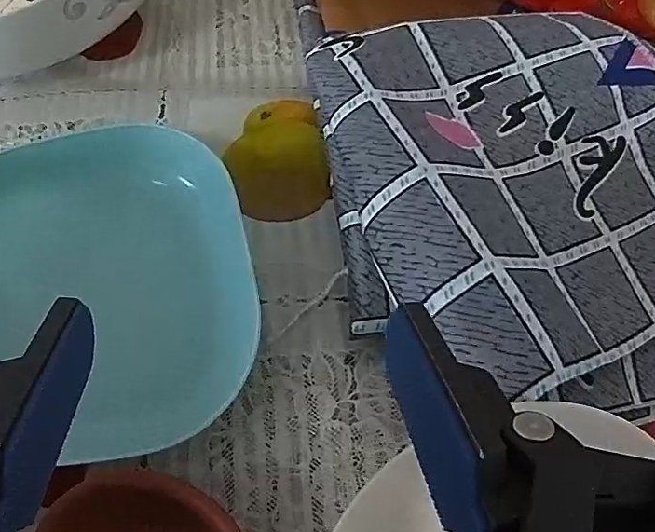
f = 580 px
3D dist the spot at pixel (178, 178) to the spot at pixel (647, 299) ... 20.1 cm
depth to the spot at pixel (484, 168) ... 22.0 cm
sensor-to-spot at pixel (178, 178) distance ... 23.6 cm
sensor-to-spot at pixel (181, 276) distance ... 22.5 cm
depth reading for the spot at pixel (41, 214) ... 23.2 cm
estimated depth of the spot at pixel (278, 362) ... 21.8 cm
